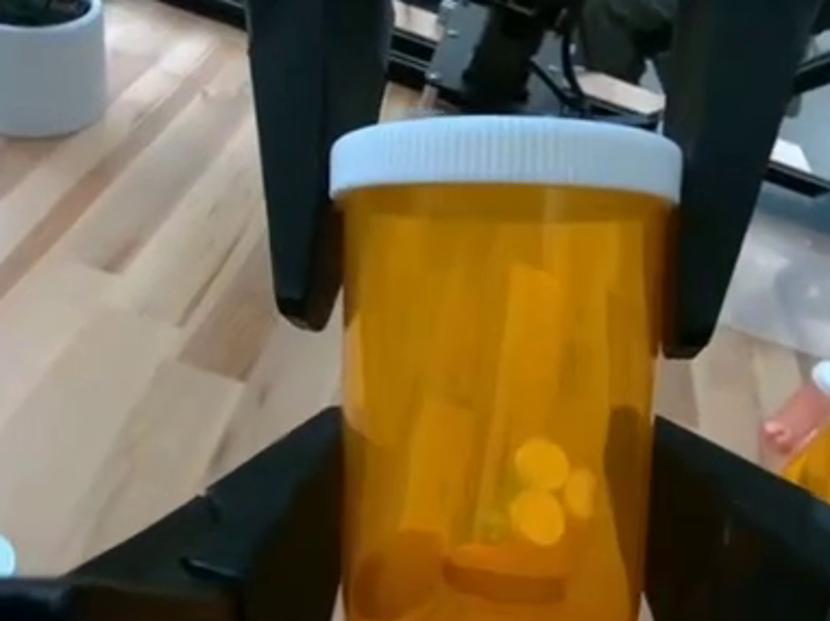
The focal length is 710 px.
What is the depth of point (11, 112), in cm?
45.3
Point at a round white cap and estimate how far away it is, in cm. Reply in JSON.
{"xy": [506, 155], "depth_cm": 7.6}
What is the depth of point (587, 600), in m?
0.08
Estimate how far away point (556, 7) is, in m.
0.60
